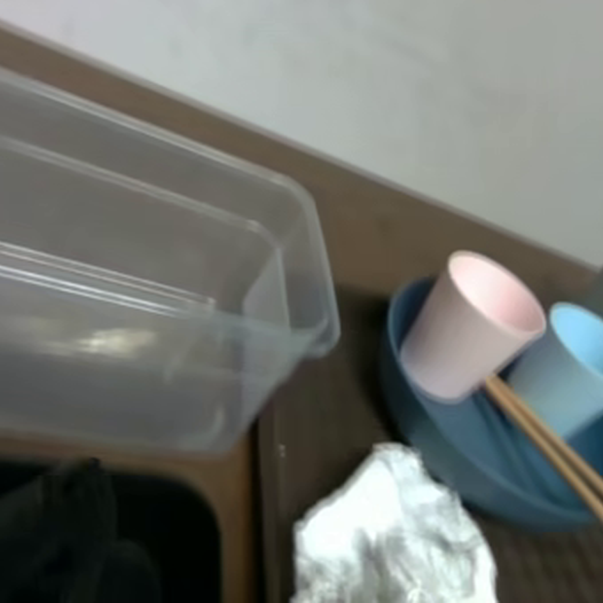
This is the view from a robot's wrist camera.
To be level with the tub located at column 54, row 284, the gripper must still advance 10.2 cm.
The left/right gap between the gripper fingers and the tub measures 10.8 cm left.
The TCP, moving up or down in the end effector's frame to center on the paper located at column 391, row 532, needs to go 15.7 cm down.
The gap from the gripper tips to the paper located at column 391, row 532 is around 20.1 cm.
